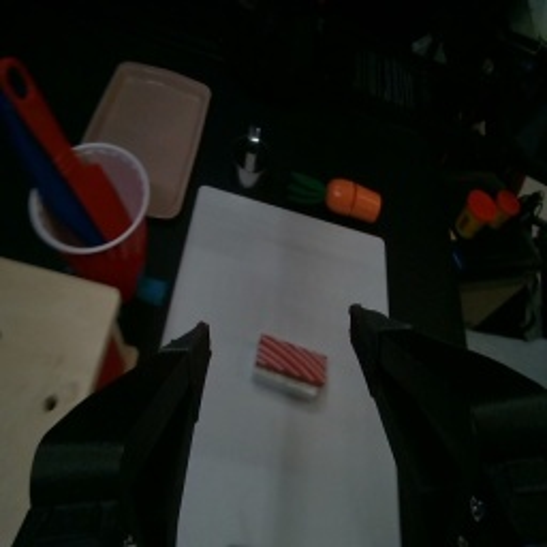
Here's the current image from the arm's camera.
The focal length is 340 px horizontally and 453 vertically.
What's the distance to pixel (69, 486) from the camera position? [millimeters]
About 69 millimeters.
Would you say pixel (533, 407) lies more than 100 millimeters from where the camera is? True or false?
false
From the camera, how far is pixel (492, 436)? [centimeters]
It's about 7.1 centimeters away.
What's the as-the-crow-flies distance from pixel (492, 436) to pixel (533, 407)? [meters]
That's roughly 0.011 meters.
